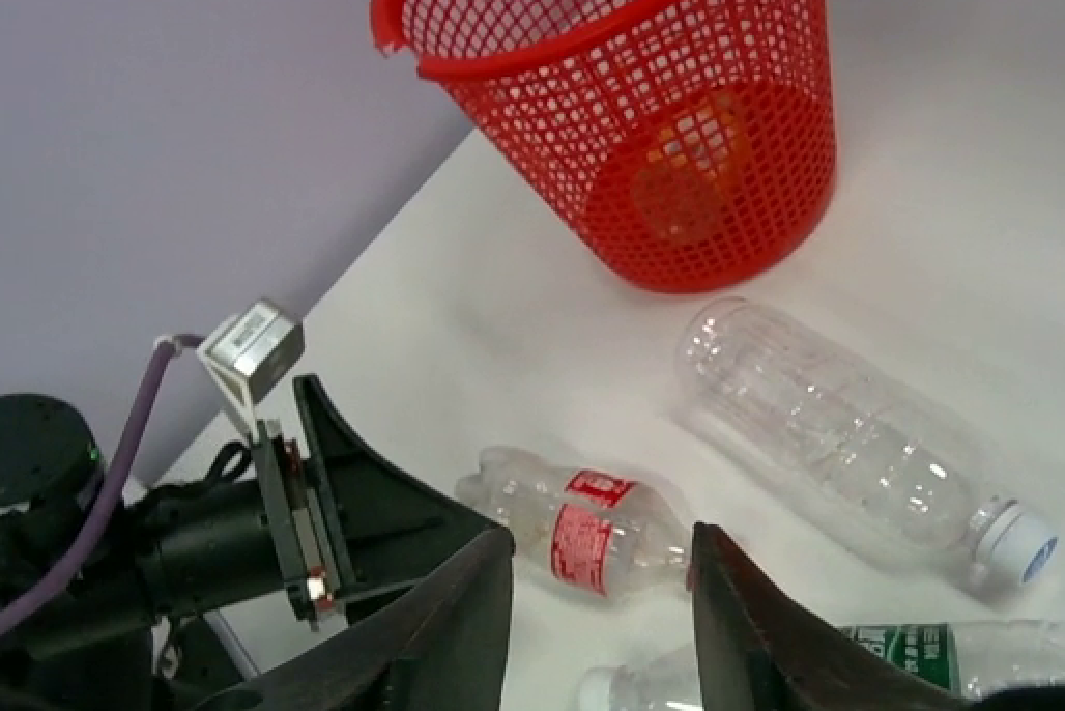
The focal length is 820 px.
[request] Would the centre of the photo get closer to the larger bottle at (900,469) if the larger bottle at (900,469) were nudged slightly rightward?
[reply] No
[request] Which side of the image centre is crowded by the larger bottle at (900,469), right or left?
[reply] Right
